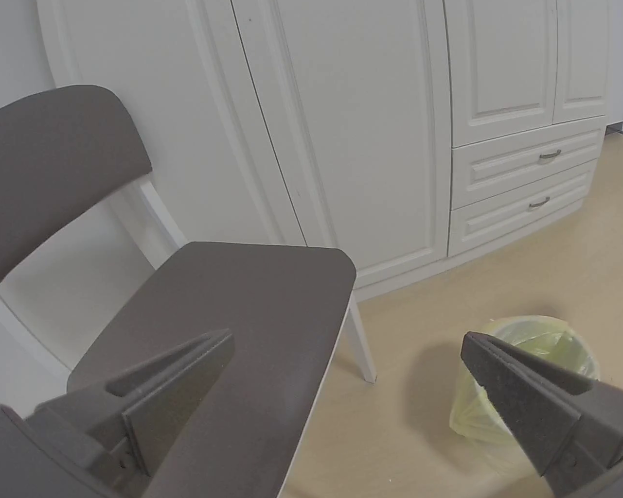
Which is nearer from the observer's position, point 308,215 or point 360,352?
point 360,352

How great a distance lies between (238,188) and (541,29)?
0.850m

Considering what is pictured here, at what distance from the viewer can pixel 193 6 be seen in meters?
0.290

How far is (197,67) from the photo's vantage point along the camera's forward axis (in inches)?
14.12

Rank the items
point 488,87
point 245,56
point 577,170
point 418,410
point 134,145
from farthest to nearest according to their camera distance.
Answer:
1. point 577,170
2. point 418,410
3. point 488,87
4. point 134,145
5. point 245,56

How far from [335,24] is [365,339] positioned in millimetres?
599

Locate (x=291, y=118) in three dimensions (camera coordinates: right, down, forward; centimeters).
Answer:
(-4.4, -24.4, 43.8)

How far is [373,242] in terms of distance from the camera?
2.151 feet

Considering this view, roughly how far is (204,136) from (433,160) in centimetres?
50.4

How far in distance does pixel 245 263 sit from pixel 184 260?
0.146m

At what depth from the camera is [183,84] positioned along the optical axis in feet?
1.225

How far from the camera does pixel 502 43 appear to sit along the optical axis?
0.351m

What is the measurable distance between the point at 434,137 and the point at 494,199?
32.1cm

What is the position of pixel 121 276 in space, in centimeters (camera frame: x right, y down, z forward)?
(-60.3, 10.1, 71.4)

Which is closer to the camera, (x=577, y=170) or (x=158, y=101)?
(x=158, y=101)

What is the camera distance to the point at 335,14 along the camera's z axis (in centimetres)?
32.5

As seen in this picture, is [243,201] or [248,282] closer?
[248,282]

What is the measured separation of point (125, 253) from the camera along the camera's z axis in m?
0.744

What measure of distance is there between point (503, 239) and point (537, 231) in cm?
21.3

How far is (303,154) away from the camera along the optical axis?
486mm

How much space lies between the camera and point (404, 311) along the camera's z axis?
741 millimetres

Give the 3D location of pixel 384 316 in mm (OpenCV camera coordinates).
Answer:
(219, 211, 750)

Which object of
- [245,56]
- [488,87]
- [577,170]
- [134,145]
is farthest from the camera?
[577,170]
